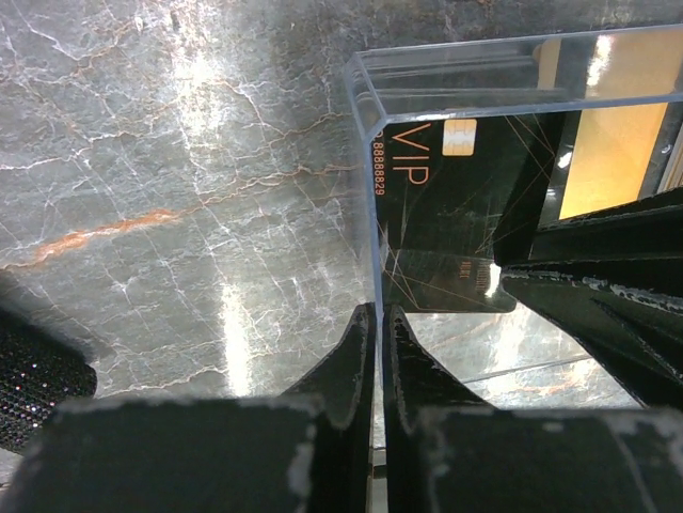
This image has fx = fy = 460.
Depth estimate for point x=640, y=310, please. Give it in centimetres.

10.7 cm

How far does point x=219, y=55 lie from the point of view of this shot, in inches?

5.7 in

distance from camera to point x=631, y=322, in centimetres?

11.3 cm

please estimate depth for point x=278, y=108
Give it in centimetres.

15.6 cm

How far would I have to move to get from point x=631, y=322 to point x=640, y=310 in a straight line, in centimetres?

0.7 cm

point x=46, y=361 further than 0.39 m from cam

nope

